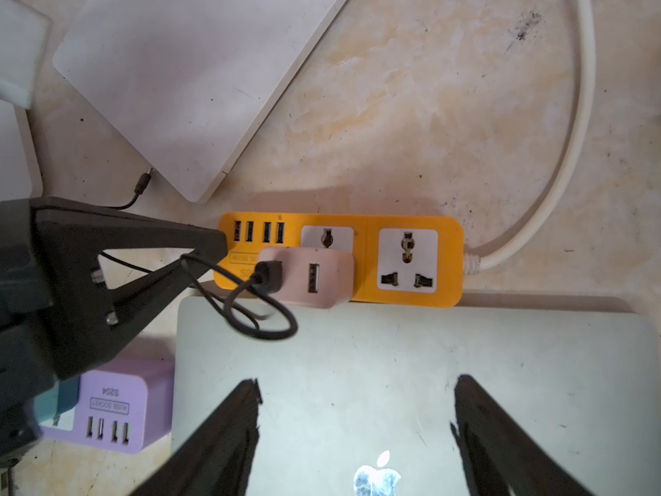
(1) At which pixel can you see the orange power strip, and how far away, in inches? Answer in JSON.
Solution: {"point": [450, 257], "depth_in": 6.0}
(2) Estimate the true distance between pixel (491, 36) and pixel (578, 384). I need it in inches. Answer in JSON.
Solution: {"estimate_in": 8.4}
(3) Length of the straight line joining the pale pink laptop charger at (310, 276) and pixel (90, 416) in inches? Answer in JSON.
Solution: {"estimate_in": 8.2}
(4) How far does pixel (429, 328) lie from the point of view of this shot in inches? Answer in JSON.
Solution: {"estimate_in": 6.6}
